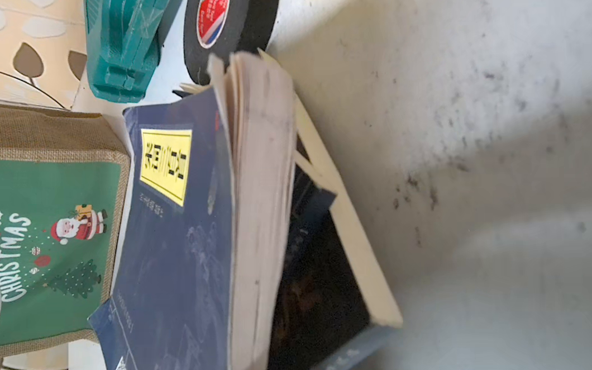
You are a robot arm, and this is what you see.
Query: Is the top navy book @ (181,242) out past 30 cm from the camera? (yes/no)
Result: no
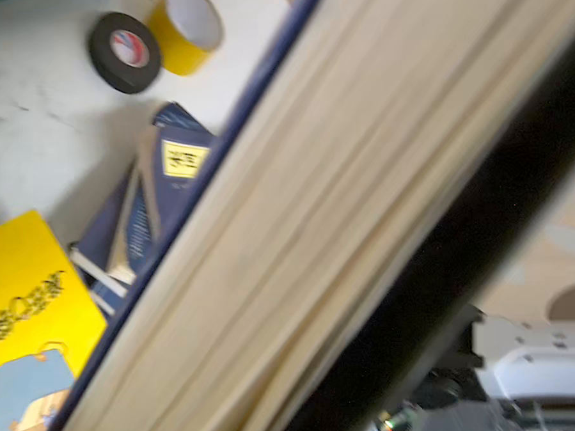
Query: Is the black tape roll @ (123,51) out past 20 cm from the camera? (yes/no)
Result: yes
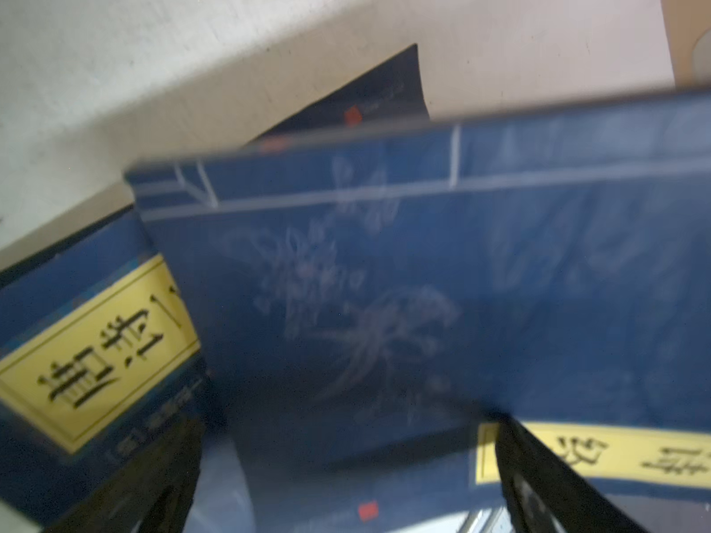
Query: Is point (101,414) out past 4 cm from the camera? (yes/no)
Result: yes
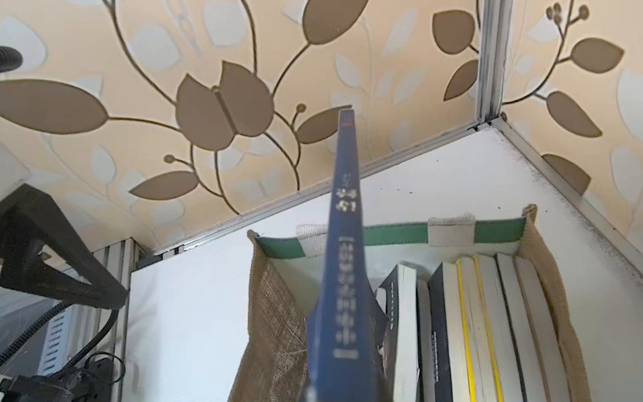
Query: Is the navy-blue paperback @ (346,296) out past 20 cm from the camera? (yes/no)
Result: no
